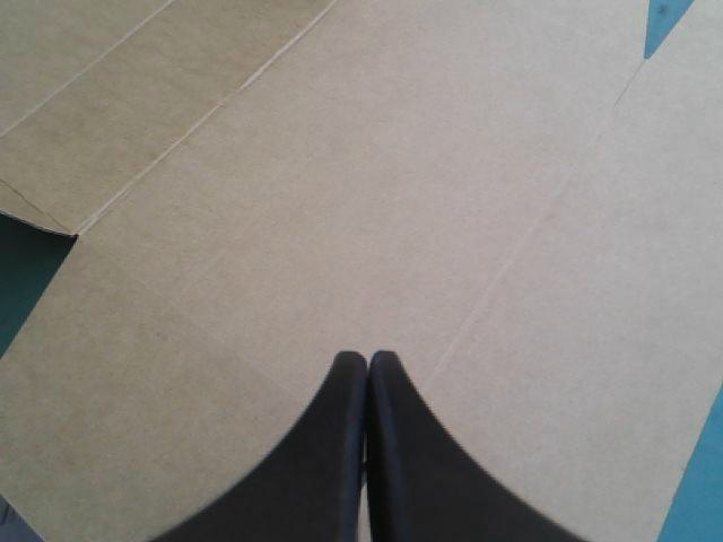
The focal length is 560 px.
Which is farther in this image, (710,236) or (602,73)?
(602,73)

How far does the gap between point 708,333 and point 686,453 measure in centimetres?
5.6

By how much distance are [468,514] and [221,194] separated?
257mm

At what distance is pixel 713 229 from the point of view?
0.912 ft

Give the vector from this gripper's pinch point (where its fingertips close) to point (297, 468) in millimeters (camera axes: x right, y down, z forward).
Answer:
(-10, -2, -47)

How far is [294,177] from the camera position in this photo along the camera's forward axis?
0.304 metres

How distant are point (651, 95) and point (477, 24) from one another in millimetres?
112

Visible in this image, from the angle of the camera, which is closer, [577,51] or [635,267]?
[635,267]

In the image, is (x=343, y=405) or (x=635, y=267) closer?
(x=343, y=405)

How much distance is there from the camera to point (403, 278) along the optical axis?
272 mm

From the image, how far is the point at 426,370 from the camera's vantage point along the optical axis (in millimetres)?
249

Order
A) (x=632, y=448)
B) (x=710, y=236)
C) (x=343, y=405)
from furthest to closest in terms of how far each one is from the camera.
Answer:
(x=710, y=236) > (x=632, y=448) > (x=343, y=405)

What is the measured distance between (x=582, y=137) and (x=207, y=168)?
0.680ft

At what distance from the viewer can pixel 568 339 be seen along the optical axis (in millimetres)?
254

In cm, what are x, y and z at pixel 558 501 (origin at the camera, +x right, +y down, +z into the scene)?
(7.8, 10.1, 22.2)

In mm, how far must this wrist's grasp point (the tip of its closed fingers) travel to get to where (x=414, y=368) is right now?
132

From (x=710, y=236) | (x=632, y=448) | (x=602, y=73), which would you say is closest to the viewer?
(x=632, y=448)

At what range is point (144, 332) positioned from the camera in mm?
264

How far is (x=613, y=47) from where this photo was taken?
34.1 cm

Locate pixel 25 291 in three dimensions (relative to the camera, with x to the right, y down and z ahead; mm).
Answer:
(-165, 23, 277)

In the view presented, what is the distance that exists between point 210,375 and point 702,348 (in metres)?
0.219

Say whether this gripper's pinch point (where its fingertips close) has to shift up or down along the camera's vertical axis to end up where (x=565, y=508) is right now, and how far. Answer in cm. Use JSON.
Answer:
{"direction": "down", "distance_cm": 7.1}

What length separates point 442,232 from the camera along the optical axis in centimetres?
28.4

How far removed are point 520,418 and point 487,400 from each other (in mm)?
15

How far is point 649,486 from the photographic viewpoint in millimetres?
223

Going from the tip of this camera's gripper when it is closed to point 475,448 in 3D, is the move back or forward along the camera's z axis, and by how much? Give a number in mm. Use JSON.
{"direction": "forward", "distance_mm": 110}

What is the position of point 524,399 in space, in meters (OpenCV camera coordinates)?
(0.071, 0.067, 0.242)
